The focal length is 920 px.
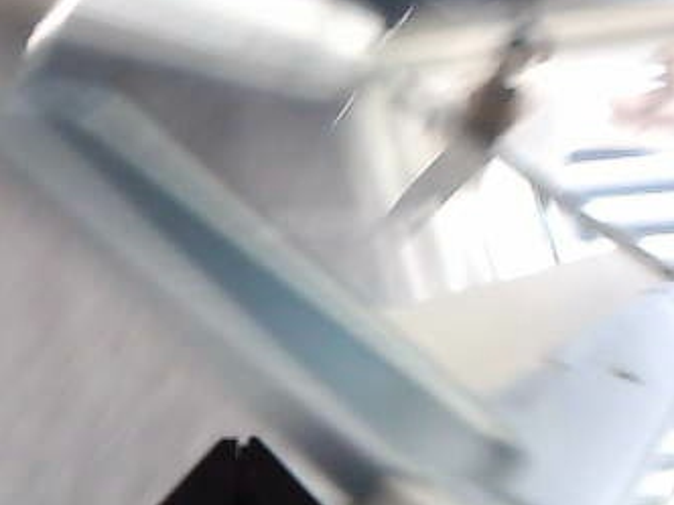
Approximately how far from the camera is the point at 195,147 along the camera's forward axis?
0.328 metres

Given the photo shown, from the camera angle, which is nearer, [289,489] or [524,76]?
[289,489]

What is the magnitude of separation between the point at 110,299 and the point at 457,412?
0.394 ft

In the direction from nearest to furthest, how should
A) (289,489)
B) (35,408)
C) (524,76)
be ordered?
(289,489) < (35,408) < (524,76)

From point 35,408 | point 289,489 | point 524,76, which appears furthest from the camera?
point 524,76

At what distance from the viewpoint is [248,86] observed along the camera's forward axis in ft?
1.189

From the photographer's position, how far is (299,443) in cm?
17.7

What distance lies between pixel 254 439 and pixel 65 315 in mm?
151

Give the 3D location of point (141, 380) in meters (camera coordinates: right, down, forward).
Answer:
(-0.064, 0.042, 0.295)

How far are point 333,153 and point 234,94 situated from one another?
92 mm

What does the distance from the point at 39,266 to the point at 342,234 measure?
8.12 inches

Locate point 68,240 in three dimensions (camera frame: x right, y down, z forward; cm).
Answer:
(-7.8, -0.4, 26.3)

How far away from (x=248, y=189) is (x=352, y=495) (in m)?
0.212

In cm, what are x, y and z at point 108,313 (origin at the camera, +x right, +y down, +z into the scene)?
(-7.1, 1.9, 28.0)

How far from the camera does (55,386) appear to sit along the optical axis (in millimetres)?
258

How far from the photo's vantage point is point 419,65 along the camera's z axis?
0.373 meters

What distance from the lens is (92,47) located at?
0.904 ft

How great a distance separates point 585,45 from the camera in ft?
1.101

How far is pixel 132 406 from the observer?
291 millimetres

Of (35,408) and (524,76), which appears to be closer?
(35,408)

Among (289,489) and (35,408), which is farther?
(35,408)

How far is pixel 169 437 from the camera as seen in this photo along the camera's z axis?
0.309m
